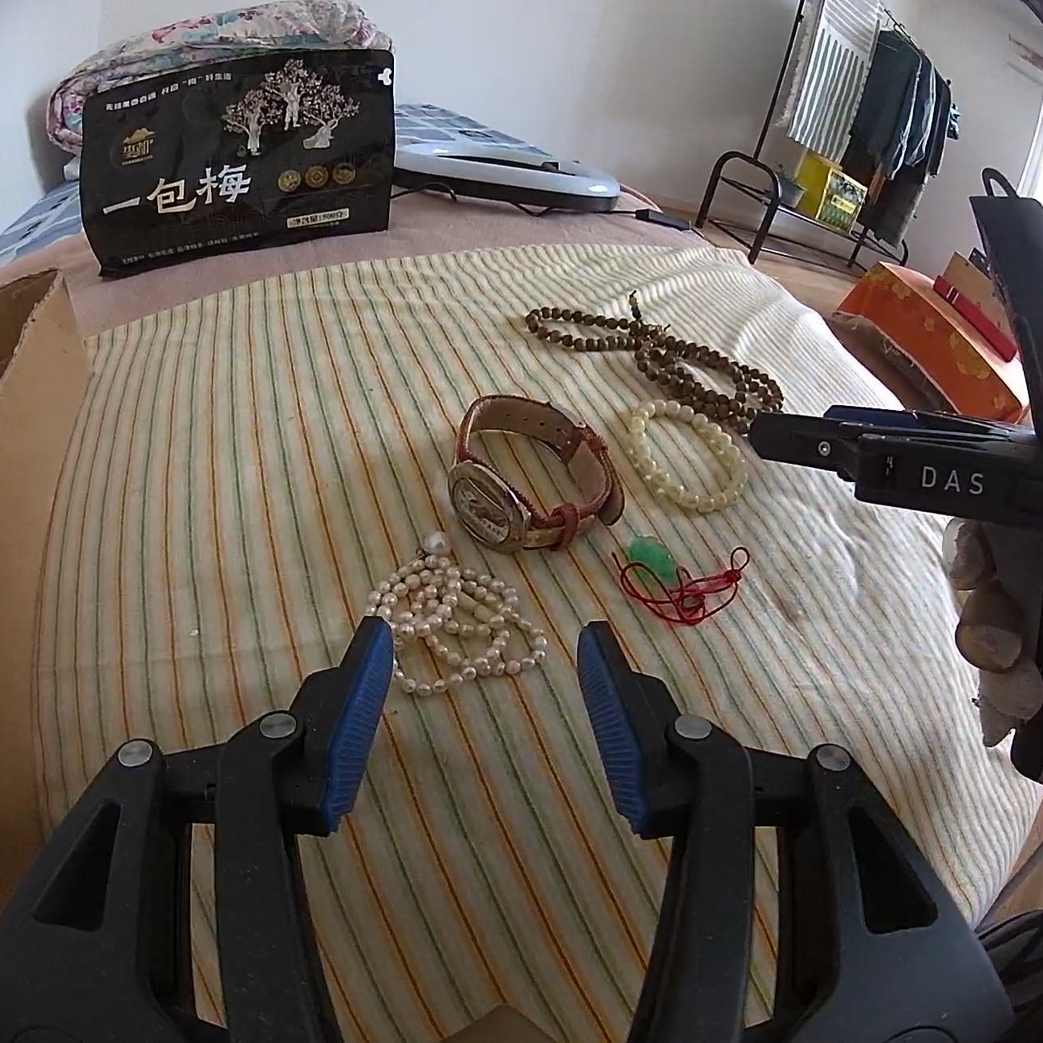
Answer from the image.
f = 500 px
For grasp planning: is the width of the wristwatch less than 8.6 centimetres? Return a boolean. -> true
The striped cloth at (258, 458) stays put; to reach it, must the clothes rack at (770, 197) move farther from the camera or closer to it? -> closer
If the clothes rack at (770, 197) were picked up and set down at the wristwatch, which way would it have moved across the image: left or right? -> left
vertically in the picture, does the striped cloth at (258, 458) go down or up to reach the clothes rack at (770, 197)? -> up
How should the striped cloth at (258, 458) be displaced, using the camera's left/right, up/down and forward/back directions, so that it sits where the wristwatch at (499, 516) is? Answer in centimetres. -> 9 right / 2 down / 2 back
